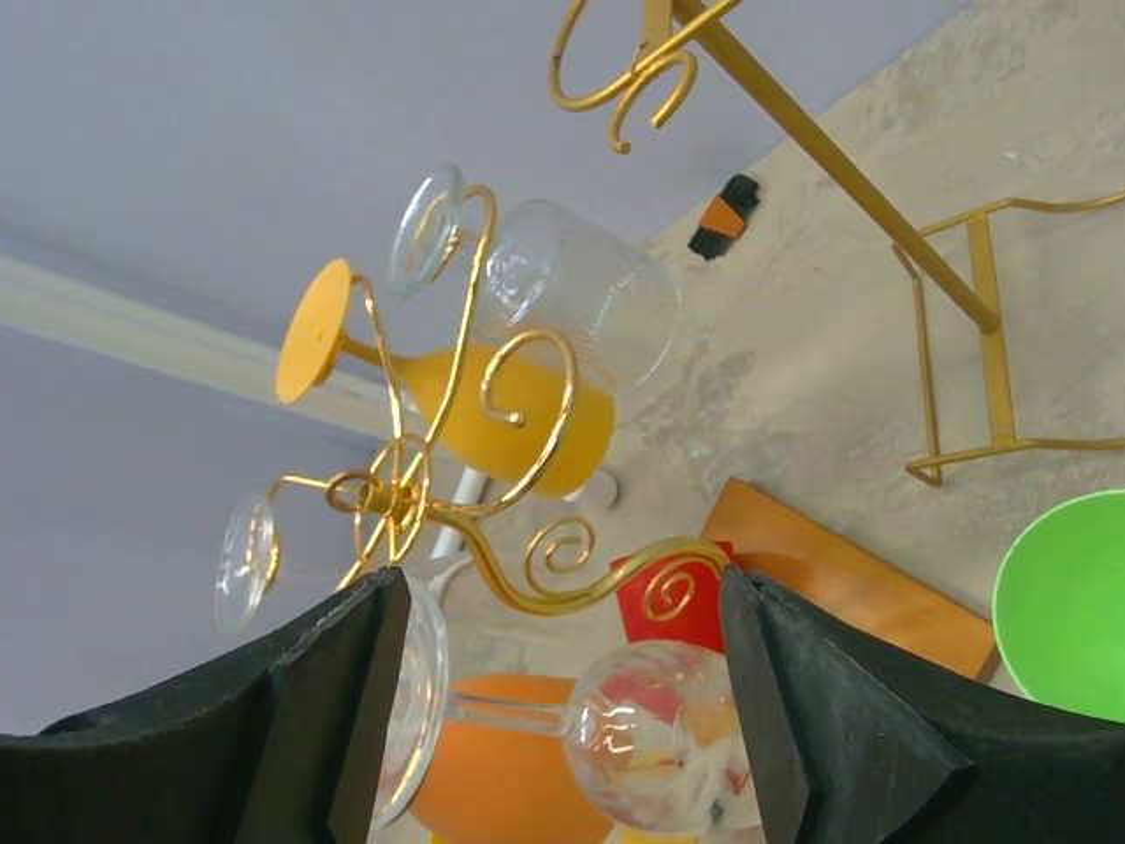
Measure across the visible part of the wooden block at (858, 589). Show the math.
Physical size ≈ 21.3 cm
Edges: (714, 507), (994, 667)
Size in pixels = √((994 − 714)² + (667 − 507)²) = 322 px
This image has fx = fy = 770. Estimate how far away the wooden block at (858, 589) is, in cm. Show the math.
Depth = focal length × physical size ÷ size in pixels = 770 × 21.3 ÷ 322 = 50.9 cm
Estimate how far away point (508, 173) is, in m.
0.67
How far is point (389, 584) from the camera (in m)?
0.13
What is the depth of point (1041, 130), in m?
0.48
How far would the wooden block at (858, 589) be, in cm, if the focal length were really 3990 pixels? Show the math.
Depth = focal length × physical size ÷ size in pixels = 3990 × 21.3 ÷ 322 = 263.9 cm
